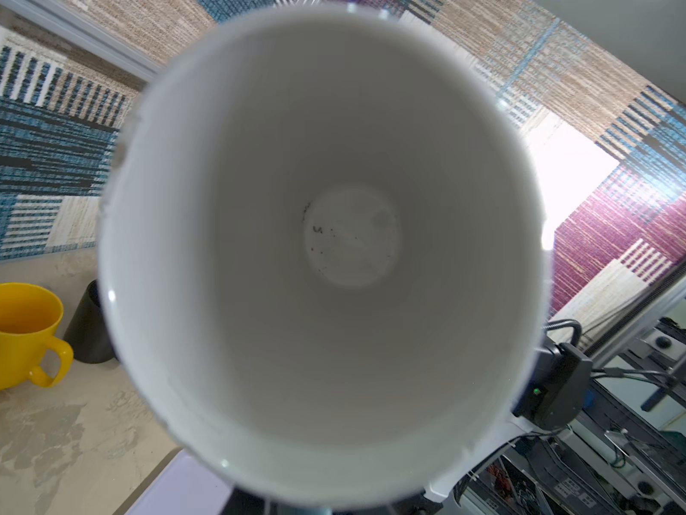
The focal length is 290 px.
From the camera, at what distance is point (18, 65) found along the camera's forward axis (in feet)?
1.051

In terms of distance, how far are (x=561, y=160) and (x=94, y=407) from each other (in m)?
0.952

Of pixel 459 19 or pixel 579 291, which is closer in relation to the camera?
pixel 459 19

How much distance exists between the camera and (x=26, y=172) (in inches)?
15.80

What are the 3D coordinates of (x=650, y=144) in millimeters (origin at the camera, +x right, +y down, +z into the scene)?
(620, -216, 642)

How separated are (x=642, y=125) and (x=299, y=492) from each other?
895mm

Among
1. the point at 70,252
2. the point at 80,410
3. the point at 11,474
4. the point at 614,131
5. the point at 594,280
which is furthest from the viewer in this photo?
the point at 594,280

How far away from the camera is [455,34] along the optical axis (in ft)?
2.143

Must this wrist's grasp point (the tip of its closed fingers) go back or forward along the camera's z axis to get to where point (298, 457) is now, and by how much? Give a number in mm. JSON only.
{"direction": "back", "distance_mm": 38}

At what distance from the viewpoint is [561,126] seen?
0.658 metres

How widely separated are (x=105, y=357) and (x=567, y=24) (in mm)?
1029

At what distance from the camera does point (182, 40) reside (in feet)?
1.577

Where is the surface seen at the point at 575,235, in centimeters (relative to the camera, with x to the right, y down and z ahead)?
(51.6, -4.8, 69.6)

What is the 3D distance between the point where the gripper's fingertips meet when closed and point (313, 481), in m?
0.045

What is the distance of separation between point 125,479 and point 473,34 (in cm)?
95.8

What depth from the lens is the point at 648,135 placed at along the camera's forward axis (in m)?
0.640

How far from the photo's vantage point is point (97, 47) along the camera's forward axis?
339 mm

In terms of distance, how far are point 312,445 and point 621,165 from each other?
86.3cm

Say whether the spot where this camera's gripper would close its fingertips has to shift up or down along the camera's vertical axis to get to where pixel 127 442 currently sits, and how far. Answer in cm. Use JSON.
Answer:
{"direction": "down", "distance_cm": 18.6}

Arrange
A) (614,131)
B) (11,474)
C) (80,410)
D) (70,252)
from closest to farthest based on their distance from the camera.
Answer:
(11,474)
(80,410)
(70,252)
(614,131)

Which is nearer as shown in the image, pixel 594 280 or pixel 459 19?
pixel 459 19

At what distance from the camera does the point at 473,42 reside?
65.1 centimetres

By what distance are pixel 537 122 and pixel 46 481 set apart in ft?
3.198

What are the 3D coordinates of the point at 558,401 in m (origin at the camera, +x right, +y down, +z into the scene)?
(0.258, 0.162, 0.379)

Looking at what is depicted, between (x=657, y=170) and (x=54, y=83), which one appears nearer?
(x=54, y=83)

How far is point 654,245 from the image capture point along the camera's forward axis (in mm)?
679

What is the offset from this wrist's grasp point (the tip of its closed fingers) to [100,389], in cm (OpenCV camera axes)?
(-34.4, 13.1, 29.5)
